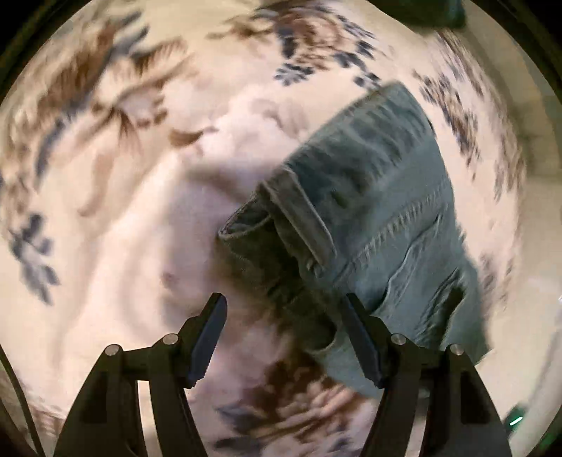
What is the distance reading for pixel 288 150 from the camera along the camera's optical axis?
13.1cm

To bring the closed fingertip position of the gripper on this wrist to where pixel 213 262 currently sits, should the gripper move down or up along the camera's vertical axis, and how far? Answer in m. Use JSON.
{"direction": "up", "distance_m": 0.022}

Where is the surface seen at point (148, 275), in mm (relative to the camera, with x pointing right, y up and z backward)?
(-74, -20, -103)

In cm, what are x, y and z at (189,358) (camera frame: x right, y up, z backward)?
(-3.3, -4.3, -6.4)

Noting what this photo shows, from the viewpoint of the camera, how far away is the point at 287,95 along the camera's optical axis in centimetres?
12.9

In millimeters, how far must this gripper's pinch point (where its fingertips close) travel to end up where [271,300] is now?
7

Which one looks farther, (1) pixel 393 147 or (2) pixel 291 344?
(2) pixel 291 344

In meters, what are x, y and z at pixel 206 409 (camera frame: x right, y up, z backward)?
(-0.054, -0.121, -0.112)

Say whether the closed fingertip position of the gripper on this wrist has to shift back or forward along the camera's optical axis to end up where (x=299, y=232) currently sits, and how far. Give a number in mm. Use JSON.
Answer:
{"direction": "back", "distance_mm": 33}

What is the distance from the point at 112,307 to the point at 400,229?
18.2 centimetres

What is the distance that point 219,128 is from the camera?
0.375 ft

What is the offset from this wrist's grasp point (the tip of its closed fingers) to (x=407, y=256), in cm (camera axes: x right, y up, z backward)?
(9.0, 2.3, -0.6)

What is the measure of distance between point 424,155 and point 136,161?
0.580 ft

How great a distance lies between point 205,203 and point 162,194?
2.6 cm

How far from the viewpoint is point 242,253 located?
120 millimetres

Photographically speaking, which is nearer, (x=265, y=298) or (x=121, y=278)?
(x=121, y=278)

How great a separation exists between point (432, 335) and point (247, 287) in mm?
205

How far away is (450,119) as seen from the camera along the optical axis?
0.22 metres

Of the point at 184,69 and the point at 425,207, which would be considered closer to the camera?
the point at 184,69

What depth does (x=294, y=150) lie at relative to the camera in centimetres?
13.3

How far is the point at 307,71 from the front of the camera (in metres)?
0.14

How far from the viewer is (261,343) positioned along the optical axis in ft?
0.42

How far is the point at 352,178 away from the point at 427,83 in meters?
0.28

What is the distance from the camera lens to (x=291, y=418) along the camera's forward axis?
13.2 centimetres

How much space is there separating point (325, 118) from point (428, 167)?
82 mm
